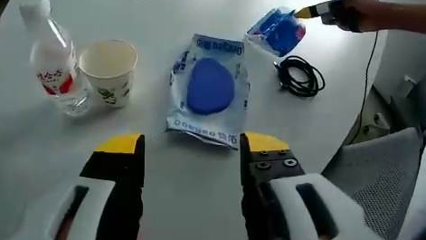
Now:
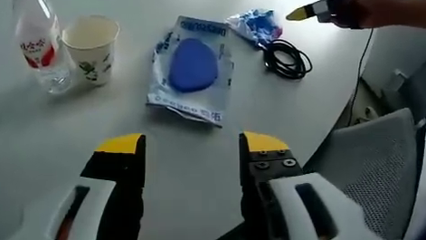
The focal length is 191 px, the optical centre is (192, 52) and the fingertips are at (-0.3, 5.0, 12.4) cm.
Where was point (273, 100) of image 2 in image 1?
[287, 118]
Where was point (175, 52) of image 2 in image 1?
[191, 72]
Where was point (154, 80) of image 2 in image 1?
[172, 103]
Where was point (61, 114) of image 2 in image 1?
[80, 136]
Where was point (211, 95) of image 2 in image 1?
[227, 117]
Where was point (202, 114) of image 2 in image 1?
[219, 137]
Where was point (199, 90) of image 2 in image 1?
[216, 112]
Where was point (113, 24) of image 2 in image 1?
[130, 50]
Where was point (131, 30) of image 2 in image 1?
[147, 48]
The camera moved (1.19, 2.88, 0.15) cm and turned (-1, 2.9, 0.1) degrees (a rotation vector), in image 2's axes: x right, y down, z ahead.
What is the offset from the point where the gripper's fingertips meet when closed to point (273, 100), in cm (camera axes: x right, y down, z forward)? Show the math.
Same point in image 1: (287, 118)
Lens distortion: too large to triangulate
Estimated depth: about 28.7 cm
Right of the camera: about 13.3 cm
Down from the camera: about 8.0 cm
From the fingertips = (right, down, depth) - fingertips = (13.3, 8.0, 28.7) - (-0.3, 5.0, 12.4) = (13.6, 3.0, 16.3) cm
Would the fingertips close on that exact spot? no
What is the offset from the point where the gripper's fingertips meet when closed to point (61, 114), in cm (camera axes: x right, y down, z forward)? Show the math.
Same point in image 1: (80, 136)
Lens distortion: too large to triangulate
Estimated depth: about 19.7 cm
Right of the camera: about -17.3 cm
Down from the camera: about 8.2 cm
From the fingertips = (right, down, depth) - fingertips = (-17.3, 8.2, 19.7) - (-0.3, 5.0, 12.4) = (-17.0, 3.2, 7.3) cm
Would the fingertips close on that exact spot? no
